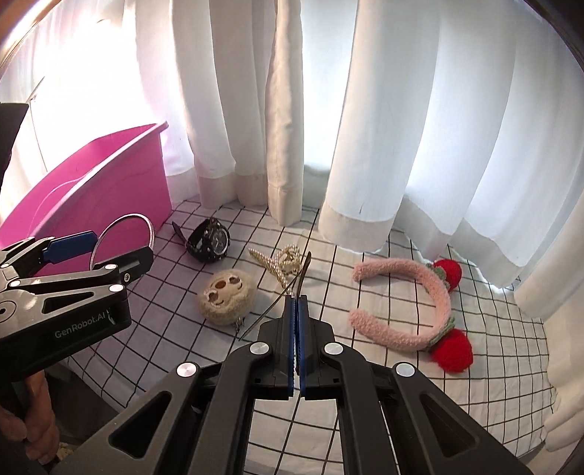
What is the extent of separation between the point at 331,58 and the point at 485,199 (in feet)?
1.096

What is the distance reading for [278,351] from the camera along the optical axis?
0.256ft

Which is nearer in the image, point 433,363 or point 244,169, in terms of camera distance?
point 433,363

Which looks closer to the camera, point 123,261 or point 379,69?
point 123,261

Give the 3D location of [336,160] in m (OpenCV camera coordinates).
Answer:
(0.060, -0.103, 0.291)

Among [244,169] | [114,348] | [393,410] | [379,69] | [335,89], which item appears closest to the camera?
[393,410]

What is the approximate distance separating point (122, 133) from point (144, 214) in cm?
19.7

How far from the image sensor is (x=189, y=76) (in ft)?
0.859

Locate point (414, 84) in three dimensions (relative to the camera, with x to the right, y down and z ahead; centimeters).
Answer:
(13.7, -17.5, 18.9)

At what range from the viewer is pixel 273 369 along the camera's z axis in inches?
2.73

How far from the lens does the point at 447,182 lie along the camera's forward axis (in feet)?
0.927

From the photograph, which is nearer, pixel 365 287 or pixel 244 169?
pixel 365 287

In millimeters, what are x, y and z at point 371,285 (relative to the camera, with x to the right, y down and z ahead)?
(118, 71, 322)

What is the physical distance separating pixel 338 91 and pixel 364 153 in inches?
4.74

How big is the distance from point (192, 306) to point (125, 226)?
159 mm

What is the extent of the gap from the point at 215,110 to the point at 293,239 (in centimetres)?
25.6

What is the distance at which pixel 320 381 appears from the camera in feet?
0.207

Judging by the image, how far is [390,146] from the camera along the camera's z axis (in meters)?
0.240

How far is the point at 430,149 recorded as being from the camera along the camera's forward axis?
0.293m

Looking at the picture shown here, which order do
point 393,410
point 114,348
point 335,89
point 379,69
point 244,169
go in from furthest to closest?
point 244,169 > point 335,89 > point 114,348 > point 379,69 > point 393,410

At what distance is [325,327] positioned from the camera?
0.091 m

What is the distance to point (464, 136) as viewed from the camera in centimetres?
22.8

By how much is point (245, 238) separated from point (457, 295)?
0.383 metres
